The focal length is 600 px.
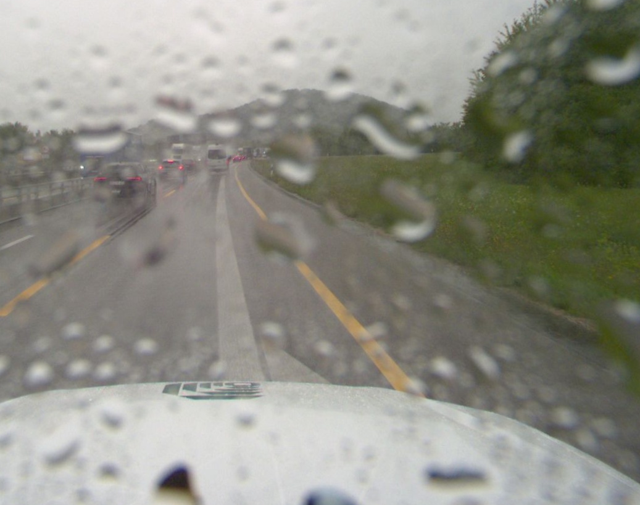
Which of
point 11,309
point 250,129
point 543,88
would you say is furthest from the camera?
point 250,129

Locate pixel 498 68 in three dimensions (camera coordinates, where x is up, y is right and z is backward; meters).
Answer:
(14.82, 14.01, -50.44)

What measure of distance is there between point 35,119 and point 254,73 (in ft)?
58.5

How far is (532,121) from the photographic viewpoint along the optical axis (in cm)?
3149

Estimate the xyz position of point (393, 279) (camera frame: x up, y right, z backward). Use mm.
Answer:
(-287, 809, -7673)

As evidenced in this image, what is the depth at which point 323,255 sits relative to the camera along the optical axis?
933 cm

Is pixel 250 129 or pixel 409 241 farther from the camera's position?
pixel 250 129

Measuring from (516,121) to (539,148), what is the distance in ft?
15.0

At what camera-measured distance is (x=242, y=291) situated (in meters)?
6.79

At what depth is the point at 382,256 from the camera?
31.0ft

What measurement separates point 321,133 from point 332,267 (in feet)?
132

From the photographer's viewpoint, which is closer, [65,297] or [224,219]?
[65,297]

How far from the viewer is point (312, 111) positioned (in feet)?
154

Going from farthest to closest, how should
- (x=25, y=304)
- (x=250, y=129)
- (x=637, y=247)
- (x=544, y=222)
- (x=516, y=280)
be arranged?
(x=250, y=129) → (x=544, y=222) → (x=637, y=247) → (x=516, y=280) → (x=25, y=304)

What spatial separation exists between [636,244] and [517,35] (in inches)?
1611

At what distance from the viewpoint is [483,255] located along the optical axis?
30.1 feet

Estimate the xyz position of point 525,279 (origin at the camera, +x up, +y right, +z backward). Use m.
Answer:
(-0.25, 2.26, -7.61)

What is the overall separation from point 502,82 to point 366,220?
30.3 meters

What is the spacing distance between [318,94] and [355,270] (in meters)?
40.3

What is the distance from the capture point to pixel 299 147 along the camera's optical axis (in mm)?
47678

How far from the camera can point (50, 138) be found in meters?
43.9

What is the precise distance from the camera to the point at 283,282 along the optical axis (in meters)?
7.26

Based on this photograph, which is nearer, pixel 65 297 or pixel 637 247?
pixel 65 297
